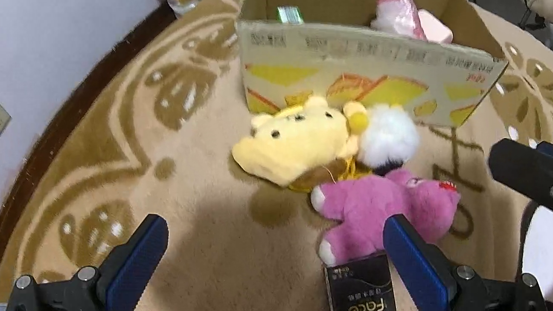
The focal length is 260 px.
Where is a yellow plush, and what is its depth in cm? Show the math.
Location: (299, 139)
Endpoints: (239, 165), (365, 109)
Size in the image = sqrt((365 - 239)^2 + (165 - 109)^2) = 138 px
True size: about 10.8 cm
Depth = focal length * true size / size in the image = 260 * 10.8 / 138 = 20.3 cm
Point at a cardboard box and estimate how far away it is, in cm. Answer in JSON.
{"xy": [333, 56], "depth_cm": 18.8}
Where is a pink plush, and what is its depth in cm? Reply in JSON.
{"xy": [363, 202], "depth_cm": 16.8}
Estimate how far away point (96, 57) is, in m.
0.889
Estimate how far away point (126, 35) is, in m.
1.008
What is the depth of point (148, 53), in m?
0.347
